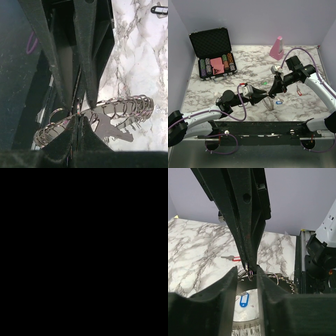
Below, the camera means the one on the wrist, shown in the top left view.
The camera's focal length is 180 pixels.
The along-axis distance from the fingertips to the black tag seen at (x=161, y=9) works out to 14.7 inches.
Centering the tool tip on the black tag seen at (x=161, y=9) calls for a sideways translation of 7.6 inches to the right.
